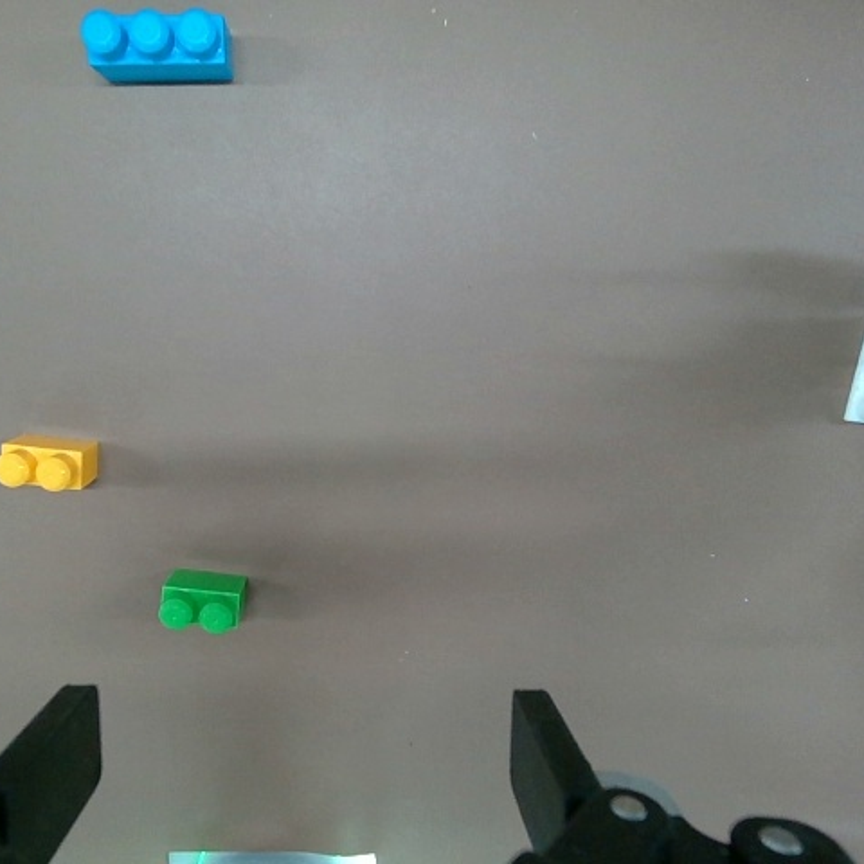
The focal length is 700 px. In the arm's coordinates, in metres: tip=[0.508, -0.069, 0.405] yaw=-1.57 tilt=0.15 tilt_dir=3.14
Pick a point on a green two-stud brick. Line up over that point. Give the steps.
Green two-stud brick: at (200, 598)
Going straight down, the gripper lands at: (339, 397)
Gap right in the picture ≈ -0.115 m
Gap up in the picture ≈ -0.154 m
Picture right, in the arm's axes = (cos(yaw), sin(yaw)) = (cos(-1.57), sin(-1.57)) = (0.001, -1.000)
Picture up, in the arm's axes = (-sin(yaw), cos(yaw)) = (1.000, 0.001)
Move = gap right × picture right + gap up × picture up = -0.115 × (0.001, -1.000) + (-0.154) × (1.000, 0.001) = (-0.154, 0.115) m
Goal = tip + move = (0.508, -0.069) + (-0.154, 0.115) = (0.354, 0.046) m
Length of the move = √((-0.154)² + 0.115²) = 0.192 m
Lined up before moving (within 0.02 m)? 0.192 ≥ 0.02, so no
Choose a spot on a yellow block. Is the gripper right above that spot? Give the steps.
Yellow block: at (33, 459)
Going straight down, the gripper lands at: (339, 397)
Gap right in the picture ≈ -0.235 m
Gap up in the picture ≈ -0.036 m
Picture right, in the arm's axes = (cos(yaw), sin(yaw)) = (cos(-1.57), sin(-1.57)) = (0.001, -1.000)
Picture up, in the arm's axes = (-sin(yaw), cos(yaw)) = (1.000, 0.001)
Move = gap right × picture right + gap up × picture up = -0.235 × (0.001, -1.000) + (-0.036) × (1.000, 0.001) = (-0.036, 0.235) m
Goal = tip + move = (0.508, -0.069) + (-0.036, 0.235) = (0.472, 0.166) m
Length of the move = √((-0.036)² + 0.235²) = 0.238 m
Lined up (within 0.02 m)? 0.238 ≥ 0.02, so no
